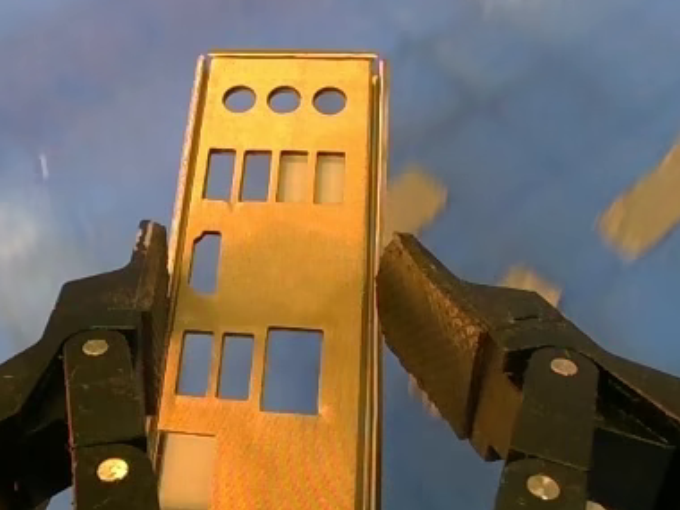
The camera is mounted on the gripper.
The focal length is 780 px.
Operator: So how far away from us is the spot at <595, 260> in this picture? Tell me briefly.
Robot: Roughly 29.8 centimetres from the viewpoint.
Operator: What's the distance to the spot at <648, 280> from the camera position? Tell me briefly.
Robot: About 29.2 centimetres.
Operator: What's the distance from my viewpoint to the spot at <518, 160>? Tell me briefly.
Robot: I'd say 33.0 centimetres.
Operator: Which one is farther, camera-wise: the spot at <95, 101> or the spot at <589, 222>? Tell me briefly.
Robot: The farther one is the spot at <95, 101>.
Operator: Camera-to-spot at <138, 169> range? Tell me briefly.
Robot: Roughly 33.4 centimetres from the viewpoint.
